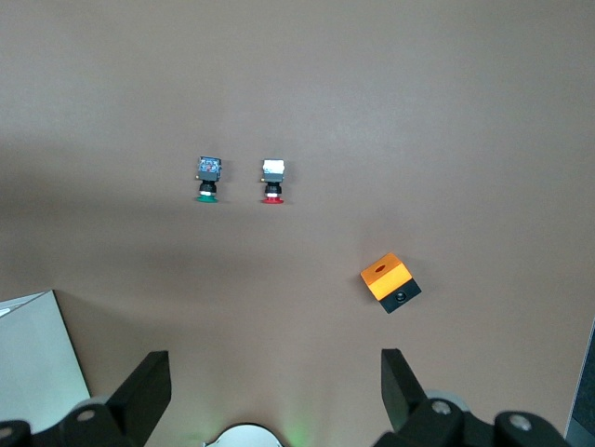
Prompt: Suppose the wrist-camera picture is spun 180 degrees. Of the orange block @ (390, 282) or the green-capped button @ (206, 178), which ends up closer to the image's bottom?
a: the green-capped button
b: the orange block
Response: a

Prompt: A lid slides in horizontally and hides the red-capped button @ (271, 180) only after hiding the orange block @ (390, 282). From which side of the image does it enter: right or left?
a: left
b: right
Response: b

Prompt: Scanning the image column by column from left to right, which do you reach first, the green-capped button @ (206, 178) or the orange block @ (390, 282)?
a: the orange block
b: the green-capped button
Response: b

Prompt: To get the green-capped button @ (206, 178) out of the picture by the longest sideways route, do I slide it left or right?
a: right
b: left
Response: a

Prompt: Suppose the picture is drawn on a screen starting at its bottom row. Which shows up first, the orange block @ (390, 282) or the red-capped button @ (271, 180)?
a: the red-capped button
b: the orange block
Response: b

